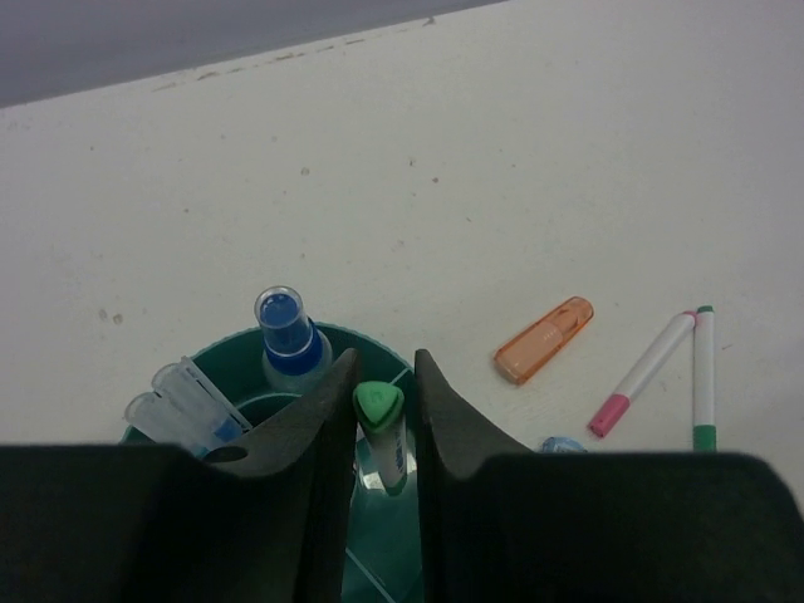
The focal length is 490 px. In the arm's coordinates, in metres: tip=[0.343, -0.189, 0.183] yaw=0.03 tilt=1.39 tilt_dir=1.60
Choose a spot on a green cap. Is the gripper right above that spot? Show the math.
Green cap: at (377, 405)
Spot straight below the gripper: (382, 494)
Error right in the picture ≈ 0.000 m
Error up in the picture ≈ -0.016 m (measured parallel to the ground, though from here the point appears above the landing spot)
Picture right, in the arm's axes = (cos(yaw), sin(yaw)) = (cos(0.03), sin(0.03)) = (1.000, 0.030)
Picture up, in the arm's axes = (-sin(yaw), cos(yaw)) = (-0.030, 1.000)
Move = error right · picture right + error up · picture up = 0.000 · (1.000, 0.030) + (-0.016) · (-0.030, 1.000) = (0.000, -0.016) m
New position = tip + move = (0.343, -0.189) + (0.000, -0.016) = (0.343, -0.205) m
Distance to move = √(0.000² + (-0.016)²) = 0.016 m
Lined up (within 0.02 m)? 0.016 < 0.02, so yes
